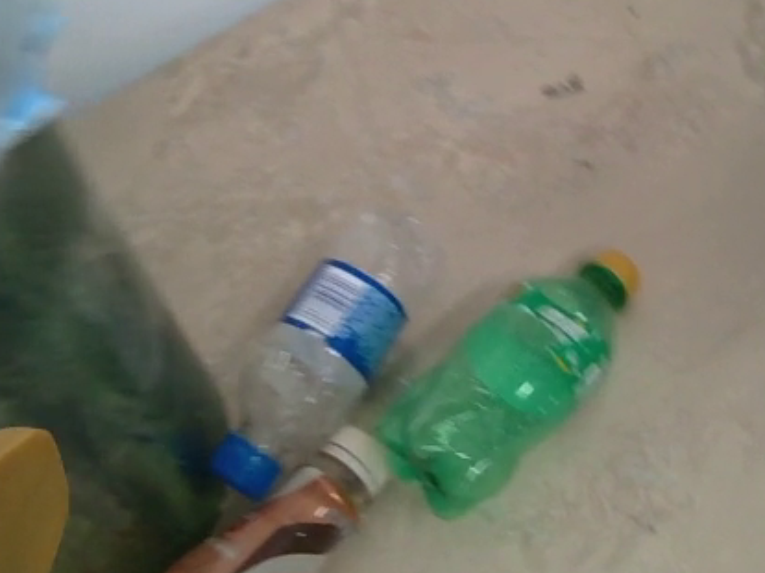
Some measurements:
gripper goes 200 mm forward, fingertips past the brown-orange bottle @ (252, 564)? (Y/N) Y.
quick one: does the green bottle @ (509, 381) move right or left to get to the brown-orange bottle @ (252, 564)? Left.
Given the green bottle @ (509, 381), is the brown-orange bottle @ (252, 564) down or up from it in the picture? Down.
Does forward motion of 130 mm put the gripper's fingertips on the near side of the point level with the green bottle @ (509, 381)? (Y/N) Y.
